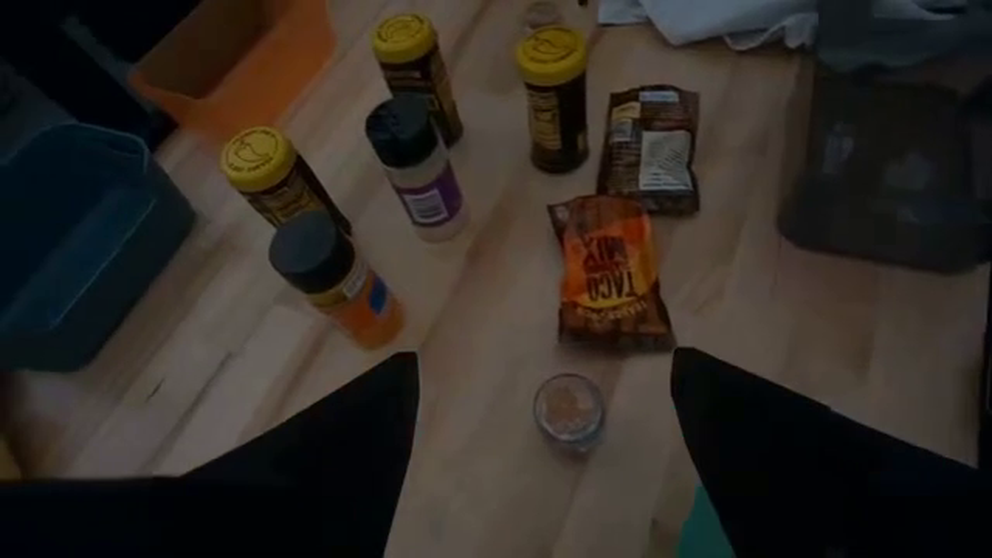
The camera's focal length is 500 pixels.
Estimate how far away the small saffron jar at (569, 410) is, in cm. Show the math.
True size ≈ 4.4 cm
Endpoints: (569, 374), (569, 451)
Apparent size = 451 - 374 = 77 px
Distance from the camera = focal length * true size / apparent size = 500 * 4.4 / 77 = 28.6 cm
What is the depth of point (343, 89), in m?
0.530
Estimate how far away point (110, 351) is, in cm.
41.8
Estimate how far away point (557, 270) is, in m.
0.384
